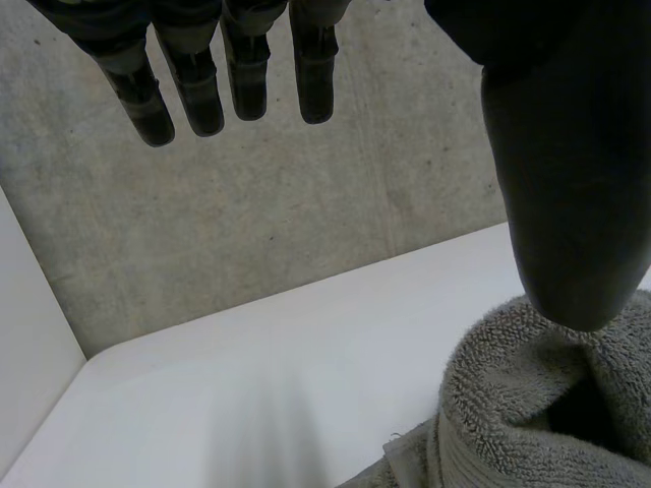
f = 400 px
- excess range of the white wall near column 24, row 337 relative to pixel column 418, row 393: 15.5 cm.
- front-most of pixel column 80, row 156, pixel column 429, row 127: Pixel column 80, row 156.
- pixel column 332, row 433 camera range: 35.4 cm.
- viewer distance to pixel column 355, row 149: 68.6 cm.
- nearer to lens (pixel column 329, row 161 / pixel column 91, row 418): Pixel column 91, row 418.
- Euclidean distance pixel column 329, row 161 to the white wall near column 24, row 337: 51.2 cm.
